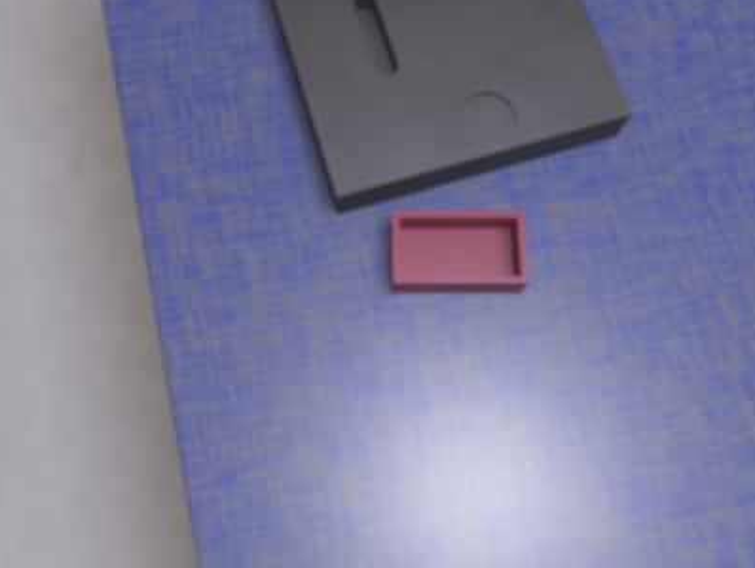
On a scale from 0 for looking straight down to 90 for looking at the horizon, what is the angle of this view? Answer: 14°
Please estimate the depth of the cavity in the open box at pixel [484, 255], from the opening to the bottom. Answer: 2.5 centimeters
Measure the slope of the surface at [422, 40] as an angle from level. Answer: 0°
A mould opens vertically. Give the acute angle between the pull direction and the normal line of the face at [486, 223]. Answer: 82°
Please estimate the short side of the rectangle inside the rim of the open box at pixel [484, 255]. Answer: 4.0 centimeters
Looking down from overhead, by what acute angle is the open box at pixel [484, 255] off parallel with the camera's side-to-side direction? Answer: 1°
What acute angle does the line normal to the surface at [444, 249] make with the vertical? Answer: 0°
